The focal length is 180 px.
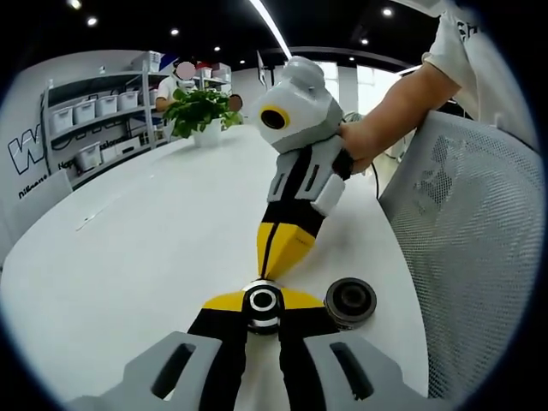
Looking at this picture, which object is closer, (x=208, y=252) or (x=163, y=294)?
(x=163, y=294)

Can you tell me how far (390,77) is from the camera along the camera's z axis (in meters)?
3.50

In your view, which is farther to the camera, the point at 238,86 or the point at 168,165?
the point at 238,86

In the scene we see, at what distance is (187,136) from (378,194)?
30.49 inches

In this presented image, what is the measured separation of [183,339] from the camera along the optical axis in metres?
0.05

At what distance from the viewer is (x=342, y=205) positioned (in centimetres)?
26.9

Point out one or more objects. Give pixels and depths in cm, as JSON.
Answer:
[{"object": "metal wheel", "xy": [263, 302], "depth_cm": 11.8}]

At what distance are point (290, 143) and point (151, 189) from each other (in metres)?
0.38

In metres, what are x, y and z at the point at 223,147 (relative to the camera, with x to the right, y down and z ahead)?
(-0.210, -0.262, 0.722)

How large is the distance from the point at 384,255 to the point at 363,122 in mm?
170

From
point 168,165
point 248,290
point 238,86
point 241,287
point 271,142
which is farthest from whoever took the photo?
point 238,86

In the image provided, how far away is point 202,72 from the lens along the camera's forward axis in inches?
101.33

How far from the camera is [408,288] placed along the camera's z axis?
12.8 centimetres

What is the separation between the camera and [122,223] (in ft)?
0.83

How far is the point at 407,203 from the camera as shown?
0.734 ft

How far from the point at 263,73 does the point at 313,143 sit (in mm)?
2184

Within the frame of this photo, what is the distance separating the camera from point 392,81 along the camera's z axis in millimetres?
3548

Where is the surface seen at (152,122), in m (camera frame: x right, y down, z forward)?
(-1.755, -1.269, 2.015)
